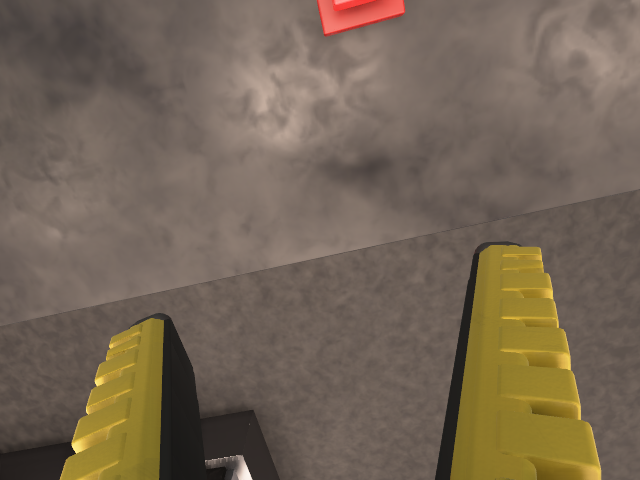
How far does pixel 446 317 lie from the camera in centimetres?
143.3

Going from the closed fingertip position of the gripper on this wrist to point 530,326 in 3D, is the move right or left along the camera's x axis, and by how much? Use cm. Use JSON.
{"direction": "right", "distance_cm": 4.6}

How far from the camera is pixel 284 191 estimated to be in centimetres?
38.5

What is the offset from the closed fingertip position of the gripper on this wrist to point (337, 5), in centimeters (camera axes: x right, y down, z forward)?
(1.2, -20.0, 14.4)

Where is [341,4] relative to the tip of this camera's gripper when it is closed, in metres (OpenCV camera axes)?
(0.015, -0.201, 0.145)

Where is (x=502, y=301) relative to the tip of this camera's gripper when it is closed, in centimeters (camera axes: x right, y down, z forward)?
(4.3, -1.2, -4.5)

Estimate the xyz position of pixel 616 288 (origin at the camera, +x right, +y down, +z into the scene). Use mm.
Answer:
(1070, 175, 1375)

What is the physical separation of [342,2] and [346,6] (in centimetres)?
1.4

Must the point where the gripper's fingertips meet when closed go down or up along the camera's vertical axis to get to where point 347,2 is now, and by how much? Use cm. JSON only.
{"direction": "up", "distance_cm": 20.2}

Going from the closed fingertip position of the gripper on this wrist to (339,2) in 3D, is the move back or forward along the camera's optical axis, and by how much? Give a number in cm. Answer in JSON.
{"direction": "forward", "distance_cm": 14.2}

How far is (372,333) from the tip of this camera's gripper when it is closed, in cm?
138.2

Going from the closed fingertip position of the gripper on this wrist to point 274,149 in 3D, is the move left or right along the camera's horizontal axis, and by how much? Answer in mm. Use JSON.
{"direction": "left", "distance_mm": 46}

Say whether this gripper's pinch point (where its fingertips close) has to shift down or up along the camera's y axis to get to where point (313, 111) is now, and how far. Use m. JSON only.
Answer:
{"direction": "up", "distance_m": 0.147}

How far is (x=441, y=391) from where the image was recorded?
155.0 centimetres

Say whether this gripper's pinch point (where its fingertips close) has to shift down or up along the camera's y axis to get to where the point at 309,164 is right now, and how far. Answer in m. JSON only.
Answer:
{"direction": "up", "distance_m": 0.101}

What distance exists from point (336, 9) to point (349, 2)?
15 mm

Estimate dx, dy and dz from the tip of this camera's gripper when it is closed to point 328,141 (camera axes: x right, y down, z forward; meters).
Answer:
(0.007, -0.122, 0.230)

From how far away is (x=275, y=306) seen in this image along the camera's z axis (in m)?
1.434

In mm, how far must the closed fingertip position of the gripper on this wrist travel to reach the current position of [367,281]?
1269

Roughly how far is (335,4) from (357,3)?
0.022 m
